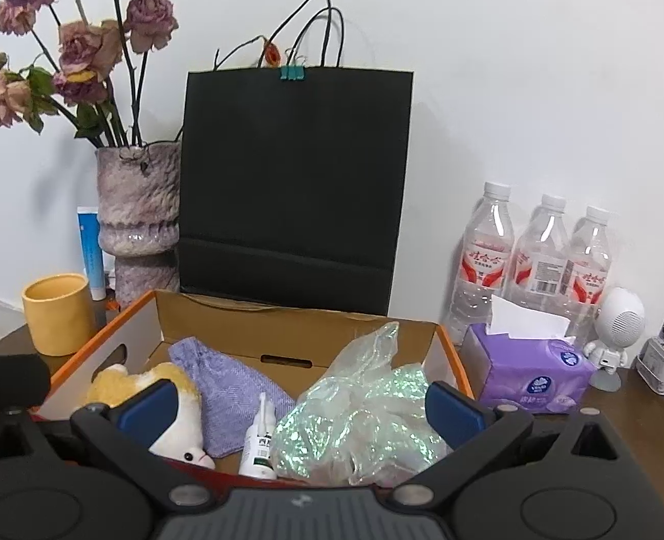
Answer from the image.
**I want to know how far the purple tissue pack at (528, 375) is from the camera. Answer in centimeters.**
34.6 centimeters

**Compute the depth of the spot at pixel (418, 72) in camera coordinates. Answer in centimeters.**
43.0 centimeters

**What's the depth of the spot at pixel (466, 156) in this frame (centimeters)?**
45.2 centimeters

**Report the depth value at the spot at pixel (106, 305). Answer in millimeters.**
499 millimeters

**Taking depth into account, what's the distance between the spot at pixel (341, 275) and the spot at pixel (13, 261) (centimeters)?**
85.8 centimeters

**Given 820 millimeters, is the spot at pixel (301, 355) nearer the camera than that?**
yes

